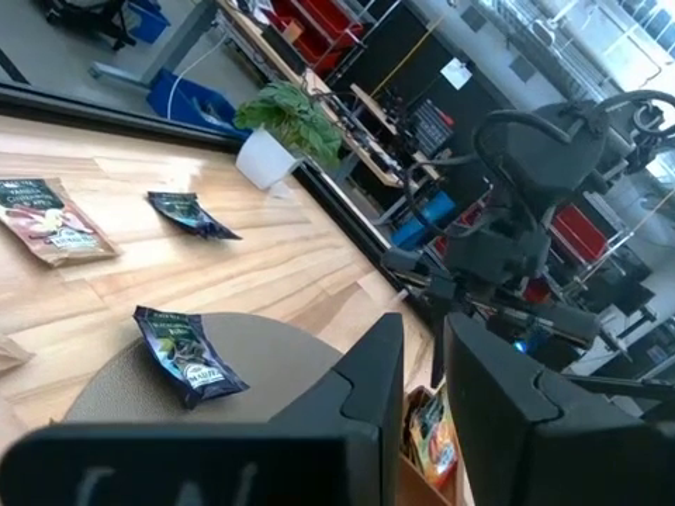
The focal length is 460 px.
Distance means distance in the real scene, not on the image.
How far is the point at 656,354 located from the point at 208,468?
472.8 centimetres

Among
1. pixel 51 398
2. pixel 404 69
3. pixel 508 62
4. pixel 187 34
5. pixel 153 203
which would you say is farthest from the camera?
pixel 404 69

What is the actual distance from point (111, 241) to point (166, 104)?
258.3 centimetres

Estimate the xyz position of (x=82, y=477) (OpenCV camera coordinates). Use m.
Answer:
(-0.019, 0.017, 0.036)

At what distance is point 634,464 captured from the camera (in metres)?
0.036

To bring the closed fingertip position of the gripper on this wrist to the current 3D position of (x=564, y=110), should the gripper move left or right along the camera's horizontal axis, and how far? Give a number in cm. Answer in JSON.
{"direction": "right", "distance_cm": 13.9}

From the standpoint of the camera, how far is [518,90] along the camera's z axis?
169.25 inches

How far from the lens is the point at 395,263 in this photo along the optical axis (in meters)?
0.391

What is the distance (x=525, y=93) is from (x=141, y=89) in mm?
3380

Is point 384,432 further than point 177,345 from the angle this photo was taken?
No

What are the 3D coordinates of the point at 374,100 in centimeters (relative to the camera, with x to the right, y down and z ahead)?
(39.7, -157.6, 470.1)

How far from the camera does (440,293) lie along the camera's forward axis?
14.30 inches

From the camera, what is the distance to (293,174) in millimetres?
801

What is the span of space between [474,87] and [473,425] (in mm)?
4850

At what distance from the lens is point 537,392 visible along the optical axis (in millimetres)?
64

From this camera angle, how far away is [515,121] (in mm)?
310

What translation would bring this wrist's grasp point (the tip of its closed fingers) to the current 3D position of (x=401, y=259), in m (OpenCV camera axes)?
(0.035, -0.015, 0.281)

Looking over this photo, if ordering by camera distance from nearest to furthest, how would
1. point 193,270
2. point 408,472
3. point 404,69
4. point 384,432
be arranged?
1. point 384,432
2. point 408,472
3. point 193,270
4. point 404,69

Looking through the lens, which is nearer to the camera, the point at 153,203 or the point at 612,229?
the point at 153,203

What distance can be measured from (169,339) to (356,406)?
0.877 ft

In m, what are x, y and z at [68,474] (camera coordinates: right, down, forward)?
(-0.020, 0.017, 0.036)

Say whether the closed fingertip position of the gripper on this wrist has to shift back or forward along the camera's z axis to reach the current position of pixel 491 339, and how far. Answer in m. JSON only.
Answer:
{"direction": "back", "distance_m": 0.023}

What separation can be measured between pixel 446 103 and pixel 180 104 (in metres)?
2.783

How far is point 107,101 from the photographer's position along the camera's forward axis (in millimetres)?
2429

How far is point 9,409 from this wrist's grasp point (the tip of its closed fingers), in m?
0.209

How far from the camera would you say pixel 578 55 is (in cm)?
401.2

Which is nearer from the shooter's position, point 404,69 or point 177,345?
point 177,345
